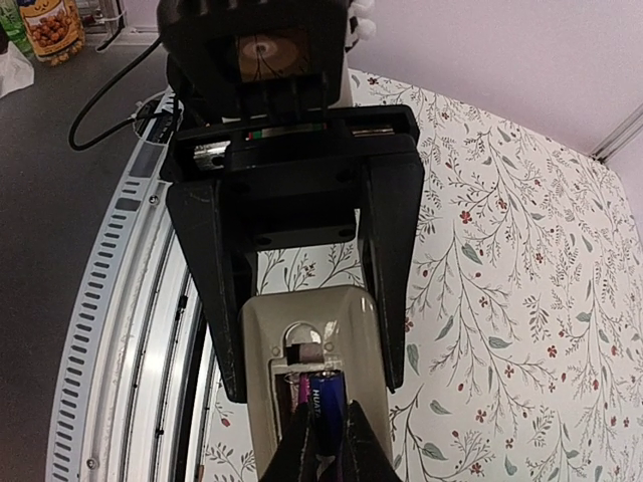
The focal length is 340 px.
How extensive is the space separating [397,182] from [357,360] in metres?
0.059

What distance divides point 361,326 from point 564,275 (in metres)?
0.440

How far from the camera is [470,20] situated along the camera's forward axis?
16.76 inches

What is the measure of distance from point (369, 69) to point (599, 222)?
49.0 centimetres

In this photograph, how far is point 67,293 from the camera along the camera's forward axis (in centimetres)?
27.6

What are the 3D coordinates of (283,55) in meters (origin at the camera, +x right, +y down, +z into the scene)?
(-0.009, -0.040, 0.067)

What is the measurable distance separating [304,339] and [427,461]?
0.271 metres

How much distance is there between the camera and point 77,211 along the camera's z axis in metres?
0.314

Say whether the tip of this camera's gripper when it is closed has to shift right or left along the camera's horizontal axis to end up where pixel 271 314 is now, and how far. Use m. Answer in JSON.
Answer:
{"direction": "left", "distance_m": 0.018}

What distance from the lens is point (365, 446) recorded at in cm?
6.7

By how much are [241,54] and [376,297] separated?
8.4 cm

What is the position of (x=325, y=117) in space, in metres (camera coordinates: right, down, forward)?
(0.001, -0.045, 0.124)

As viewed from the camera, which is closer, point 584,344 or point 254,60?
point 254,60

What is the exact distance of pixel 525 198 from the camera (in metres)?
0.443

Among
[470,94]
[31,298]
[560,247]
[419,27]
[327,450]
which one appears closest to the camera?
[327,450]

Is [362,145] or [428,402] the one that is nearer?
[362,145]

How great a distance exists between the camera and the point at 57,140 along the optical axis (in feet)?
1.133

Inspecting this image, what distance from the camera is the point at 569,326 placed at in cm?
36.5

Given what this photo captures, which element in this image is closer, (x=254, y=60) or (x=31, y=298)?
(x=254, y=60)

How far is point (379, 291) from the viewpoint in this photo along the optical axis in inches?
4.32

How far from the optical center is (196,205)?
4.40 inches

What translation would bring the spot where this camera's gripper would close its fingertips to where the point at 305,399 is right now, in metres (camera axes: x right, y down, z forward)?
(-0.007, -0.003, 0.004)

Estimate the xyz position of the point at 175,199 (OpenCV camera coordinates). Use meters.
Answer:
(-0.052, -0.014, 0.112)

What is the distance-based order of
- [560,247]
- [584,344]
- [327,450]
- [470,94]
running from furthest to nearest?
[470,94] > [560,247] > [584,344] > [327,450]

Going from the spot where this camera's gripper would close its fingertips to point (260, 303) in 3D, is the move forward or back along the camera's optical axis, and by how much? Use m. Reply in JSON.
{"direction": "forward", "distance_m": 0.018}

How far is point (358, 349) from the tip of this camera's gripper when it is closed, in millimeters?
22

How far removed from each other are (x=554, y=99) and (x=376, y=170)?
63.9 centimetres
